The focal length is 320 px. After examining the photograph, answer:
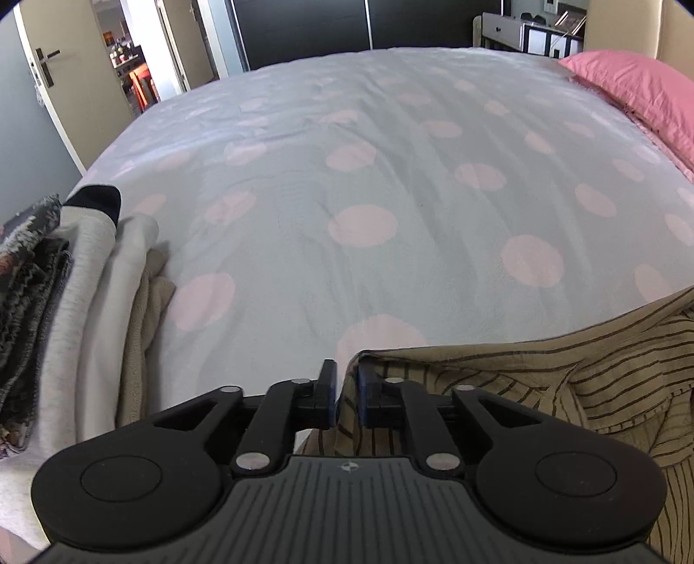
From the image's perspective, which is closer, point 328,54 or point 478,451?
point 478,451

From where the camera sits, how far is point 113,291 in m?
0.218

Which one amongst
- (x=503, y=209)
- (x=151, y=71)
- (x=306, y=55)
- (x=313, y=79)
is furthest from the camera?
(x=151, y=71)

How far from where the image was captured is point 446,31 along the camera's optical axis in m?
1.482

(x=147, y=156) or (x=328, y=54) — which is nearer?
(x=147, y=156)

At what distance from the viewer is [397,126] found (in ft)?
1.553

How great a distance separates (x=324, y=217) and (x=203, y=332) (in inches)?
6.78

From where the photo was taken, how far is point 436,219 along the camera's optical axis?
0.324 meters

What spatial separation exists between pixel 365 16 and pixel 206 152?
1.712 metres

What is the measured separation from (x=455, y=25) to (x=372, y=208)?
202.3cm

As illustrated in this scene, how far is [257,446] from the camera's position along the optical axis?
64mm

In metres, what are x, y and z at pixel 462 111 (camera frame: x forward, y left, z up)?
(0.502, -0.207, 0.327)

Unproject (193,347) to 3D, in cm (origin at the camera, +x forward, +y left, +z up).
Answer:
(25.7, 13.6, -5.0)

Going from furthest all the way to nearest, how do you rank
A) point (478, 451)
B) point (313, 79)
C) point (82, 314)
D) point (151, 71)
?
1. point (151, 71)
2. point (313, 79)
3. point (82, 314)
4. point (478, 451)

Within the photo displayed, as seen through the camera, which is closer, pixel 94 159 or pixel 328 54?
pixel 94 159

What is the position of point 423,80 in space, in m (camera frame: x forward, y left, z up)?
(0.632, -0.174, 0.492)

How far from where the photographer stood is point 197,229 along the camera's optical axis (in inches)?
14.20

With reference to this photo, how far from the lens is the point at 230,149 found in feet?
1.608

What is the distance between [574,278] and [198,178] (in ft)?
1.690

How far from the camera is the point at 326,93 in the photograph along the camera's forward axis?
61.8 centimetres

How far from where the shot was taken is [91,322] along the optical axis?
0.186m

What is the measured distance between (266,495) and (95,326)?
0.734 feet

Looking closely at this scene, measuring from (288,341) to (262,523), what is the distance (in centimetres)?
21.3
